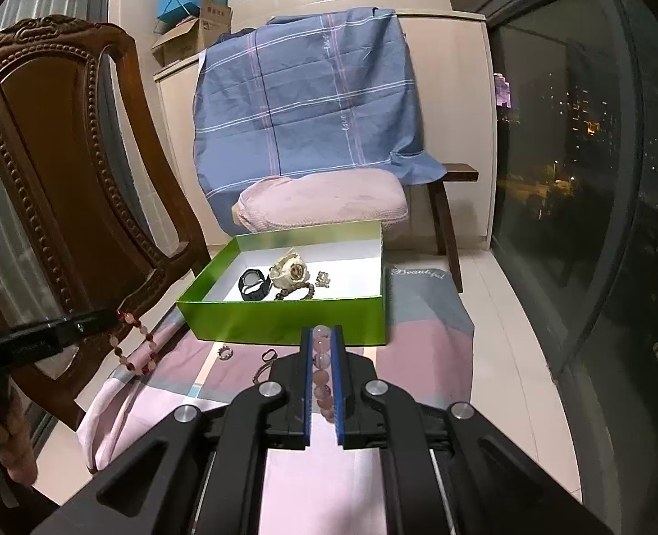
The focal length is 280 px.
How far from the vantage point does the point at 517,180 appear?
2.907 feet

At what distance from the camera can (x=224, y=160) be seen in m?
1.019

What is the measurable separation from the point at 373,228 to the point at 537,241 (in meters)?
0.749

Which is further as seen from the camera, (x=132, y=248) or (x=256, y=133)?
(x=256, y=133)

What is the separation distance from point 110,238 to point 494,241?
1.399 meters

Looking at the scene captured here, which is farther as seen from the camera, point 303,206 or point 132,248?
point 303,206

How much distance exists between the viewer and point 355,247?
1.542 feet

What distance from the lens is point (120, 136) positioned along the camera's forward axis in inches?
37.28

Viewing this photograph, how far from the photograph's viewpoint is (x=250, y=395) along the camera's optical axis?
69 mm

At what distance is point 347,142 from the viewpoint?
3.325 ft

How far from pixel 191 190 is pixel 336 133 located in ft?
2.778

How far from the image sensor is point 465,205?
1.117m

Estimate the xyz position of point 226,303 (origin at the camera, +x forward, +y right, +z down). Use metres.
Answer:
(0.314, -0.121, 0.043)

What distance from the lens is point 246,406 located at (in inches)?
2.54

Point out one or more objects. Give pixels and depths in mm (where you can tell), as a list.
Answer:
- pink bracelet (321,380)
- green box (282,319): 312 mm
- small ring (225,353)

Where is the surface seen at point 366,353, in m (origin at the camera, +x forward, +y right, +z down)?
(0.306, 0.043, 0.098)

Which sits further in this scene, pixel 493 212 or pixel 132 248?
pixel 493 212

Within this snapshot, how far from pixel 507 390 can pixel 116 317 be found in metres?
0.857
